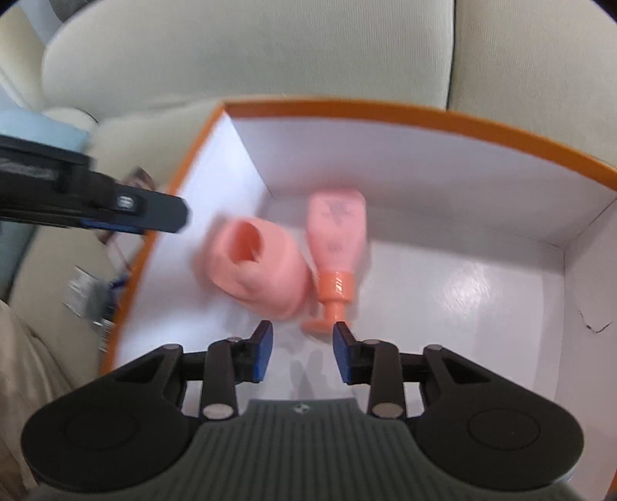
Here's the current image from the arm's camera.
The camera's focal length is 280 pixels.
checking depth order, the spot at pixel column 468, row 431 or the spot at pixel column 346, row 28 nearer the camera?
The spot at pixel column 468, row 431.
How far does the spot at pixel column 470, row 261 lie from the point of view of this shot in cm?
19.7 cm.
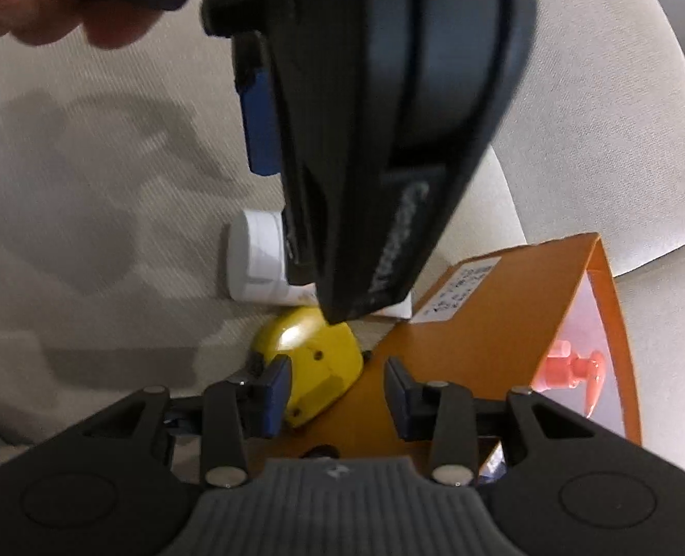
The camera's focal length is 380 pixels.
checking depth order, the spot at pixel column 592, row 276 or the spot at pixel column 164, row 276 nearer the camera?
The spot at pixel column 164, row 276.
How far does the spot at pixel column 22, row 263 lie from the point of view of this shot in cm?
13.2 cm.
